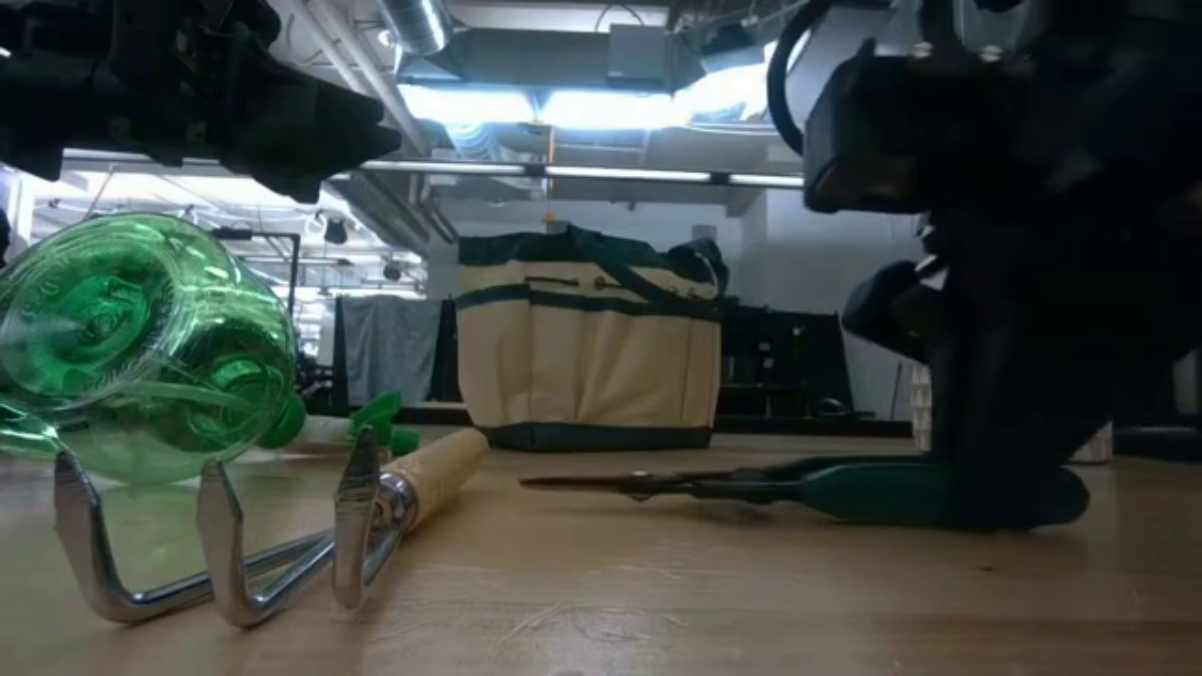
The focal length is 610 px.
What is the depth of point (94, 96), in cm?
33.9
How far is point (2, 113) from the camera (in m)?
0.342
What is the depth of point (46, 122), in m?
0.346
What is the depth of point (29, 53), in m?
0.340
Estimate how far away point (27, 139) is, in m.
0.353
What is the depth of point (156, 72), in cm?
27.6
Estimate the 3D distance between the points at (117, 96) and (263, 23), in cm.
9.8
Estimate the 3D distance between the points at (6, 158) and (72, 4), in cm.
9.4
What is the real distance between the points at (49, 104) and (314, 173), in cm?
13.5
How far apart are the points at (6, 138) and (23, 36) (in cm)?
6.9
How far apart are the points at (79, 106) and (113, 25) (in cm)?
6.4
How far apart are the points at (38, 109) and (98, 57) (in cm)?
4.4
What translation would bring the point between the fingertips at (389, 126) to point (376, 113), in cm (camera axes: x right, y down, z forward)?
0.0, 0.0, -2.3
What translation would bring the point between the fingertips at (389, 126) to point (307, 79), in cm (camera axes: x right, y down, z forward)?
-3.4, -1.4, -3.5
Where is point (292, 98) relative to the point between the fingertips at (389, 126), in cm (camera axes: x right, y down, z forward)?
-4.3, -0.4, -3.4
